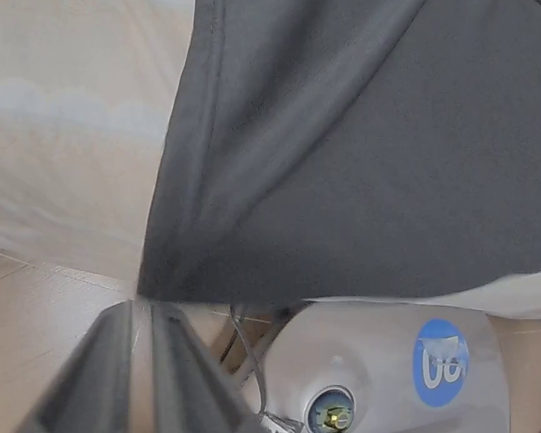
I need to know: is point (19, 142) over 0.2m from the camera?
Nope

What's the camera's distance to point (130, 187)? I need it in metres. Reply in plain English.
It's 0.129m away.

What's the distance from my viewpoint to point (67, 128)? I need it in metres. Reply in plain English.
Approximately 0.112m.

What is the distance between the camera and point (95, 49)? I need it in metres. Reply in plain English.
Estimated at 0.115m.

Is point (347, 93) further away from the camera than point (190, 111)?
Yep

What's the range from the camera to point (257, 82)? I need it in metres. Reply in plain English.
Estimated at 0.145m.

